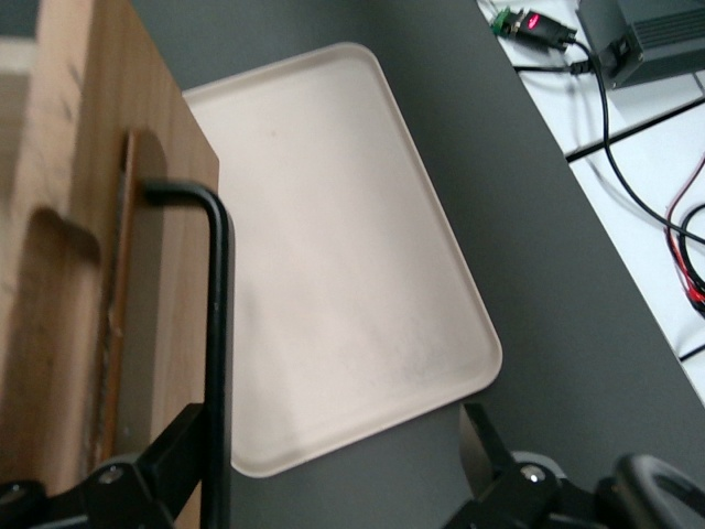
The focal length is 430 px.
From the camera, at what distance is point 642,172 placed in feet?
1.527

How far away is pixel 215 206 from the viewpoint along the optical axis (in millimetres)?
155

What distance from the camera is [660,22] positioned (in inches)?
18.59

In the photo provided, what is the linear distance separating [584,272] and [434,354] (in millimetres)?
171

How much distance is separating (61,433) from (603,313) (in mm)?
433

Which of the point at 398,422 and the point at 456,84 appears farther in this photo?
the point at 456,84

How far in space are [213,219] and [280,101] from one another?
333 millimetres

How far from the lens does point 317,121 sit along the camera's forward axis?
442mm

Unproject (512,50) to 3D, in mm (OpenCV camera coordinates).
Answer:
(183, -253, 496)

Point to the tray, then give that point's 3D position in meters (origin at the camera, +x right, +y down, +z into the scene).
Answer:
(353, 254), at (-0.004, -0.011, 0.414)

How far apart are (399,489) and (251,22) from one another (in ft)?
1.644

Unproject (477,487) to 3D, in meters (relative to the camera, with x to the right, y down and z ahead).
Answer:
(0.033, 0.062, 0.117)

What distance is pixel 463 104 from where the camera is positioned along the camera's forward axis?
45.2 centimetres

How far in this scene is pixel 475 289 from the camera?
404 millimetres

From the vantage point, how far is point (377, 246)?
416mm

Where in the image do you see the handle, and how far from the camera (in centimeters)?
[215, 331], 14.1 centimeters

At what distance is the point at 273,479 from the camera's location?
14.62 inches

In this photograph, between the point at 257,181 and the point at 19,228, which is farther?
the point at 257,181

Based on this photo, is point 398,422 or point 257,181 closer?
point 398,422
